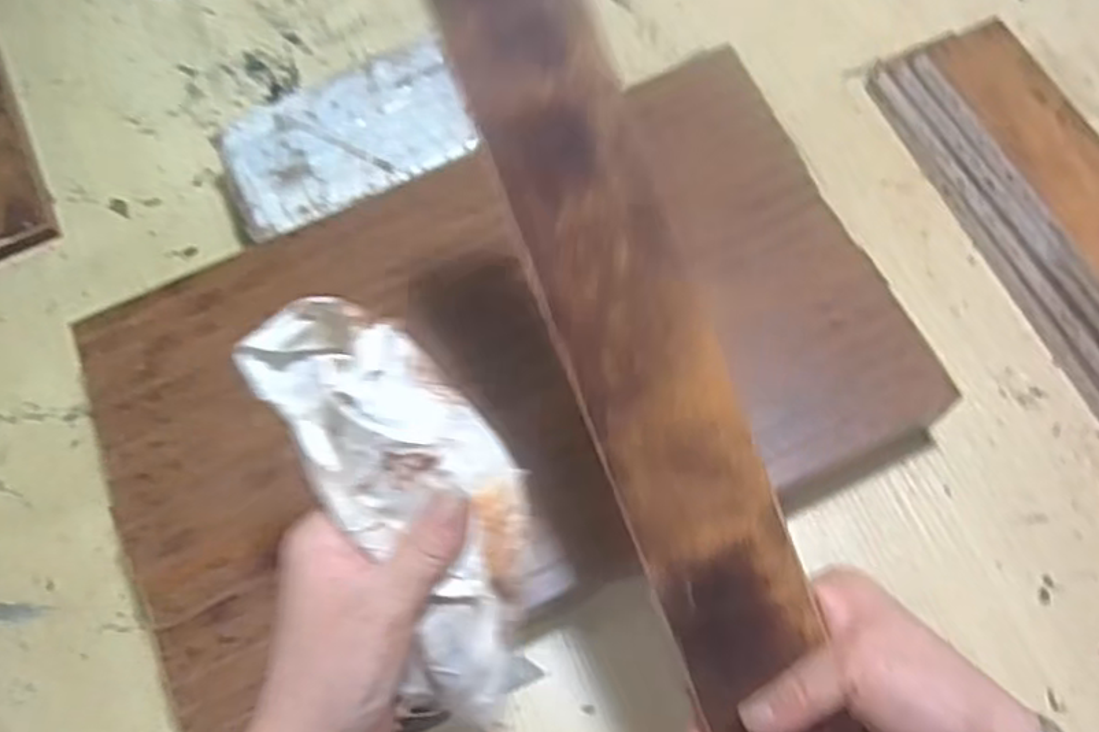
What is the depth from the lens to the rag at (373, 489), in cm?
37.4
